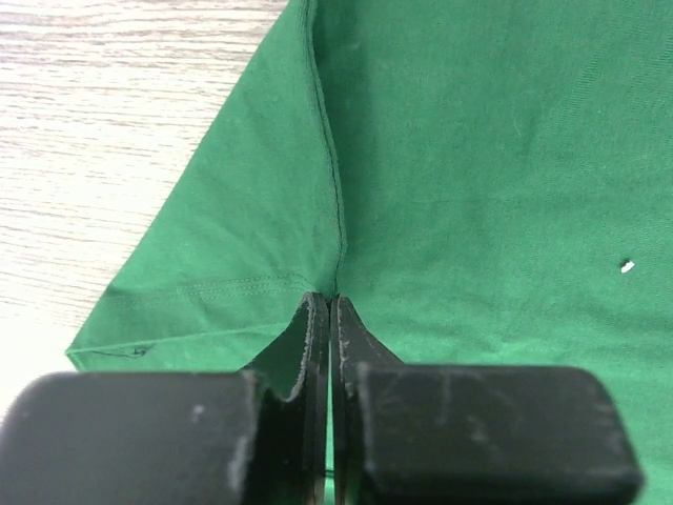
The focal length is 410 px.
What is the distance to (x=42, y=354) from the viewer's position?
0.24 meters

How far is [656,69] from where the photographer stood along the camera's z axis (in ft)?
0.39

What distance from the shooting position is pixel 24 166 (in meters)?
0.19

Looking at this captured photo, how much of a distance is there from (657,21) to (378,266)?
114mm

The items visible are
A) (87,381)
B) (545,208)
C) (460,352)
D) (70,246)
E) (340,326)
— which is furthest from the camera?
(70,246)

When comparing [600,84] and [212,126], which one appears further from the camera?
[212,126]

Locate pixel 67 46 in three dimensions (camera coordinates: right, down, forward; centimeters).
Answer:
(-10.6, -8.2, 16.1)

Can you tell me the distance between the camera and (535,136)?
134 millimetres

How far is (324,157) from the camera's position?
0.15m

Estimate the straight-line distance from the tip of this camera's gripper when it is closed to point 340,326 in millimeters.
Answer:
38

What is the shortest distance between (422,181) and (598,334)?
0.295 feet

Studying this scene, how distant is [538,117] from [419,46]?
0.04 meters

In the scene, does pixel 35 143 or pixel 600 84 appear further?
pixel 35 143

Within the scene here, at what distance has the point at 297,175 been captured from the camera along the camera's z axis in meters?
0.16

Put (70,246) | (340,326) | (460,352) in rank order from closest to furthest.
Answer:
(340,326)
(460,352)
(70,246)

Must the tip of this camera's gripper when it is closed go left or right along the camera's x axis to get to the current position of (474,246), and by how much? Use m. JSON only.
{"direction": "right", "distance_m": 0.055}

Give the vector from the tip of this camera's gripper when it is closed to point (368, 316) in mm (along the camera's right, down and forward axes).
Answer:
(17, 8, 27)

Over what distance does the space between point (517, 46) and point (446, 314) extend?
0.10 metres

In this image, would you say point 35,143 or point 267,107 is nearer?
point 267,107

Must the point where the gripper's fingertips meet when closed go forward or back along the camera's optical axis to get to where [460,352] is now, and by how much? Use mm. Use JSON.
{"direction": "forward", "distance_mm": 24}

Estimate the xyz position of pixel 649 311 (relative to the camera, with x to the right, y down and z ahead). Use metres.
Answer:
(0.114, 0.021, 0.150)

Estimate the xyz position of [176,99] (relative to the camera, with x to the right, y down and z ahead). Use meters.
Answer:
(-0.063, -0.061, 0.160)

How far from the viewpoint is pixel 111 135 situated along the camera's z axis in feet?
0.56

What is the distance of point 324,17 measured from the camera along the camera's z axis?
0.439ft

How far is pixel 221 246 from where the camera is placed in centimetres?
17.7

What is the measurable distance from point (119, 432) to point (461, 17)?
136 mm

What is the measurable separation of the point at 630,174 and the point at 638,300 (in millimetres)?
48
